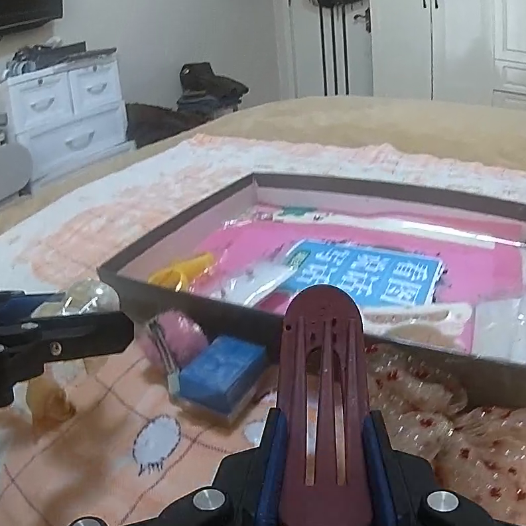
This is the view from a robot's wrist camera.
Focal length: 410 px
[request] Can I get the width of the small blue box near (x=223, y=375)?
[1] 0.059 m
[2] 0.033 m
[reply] 2
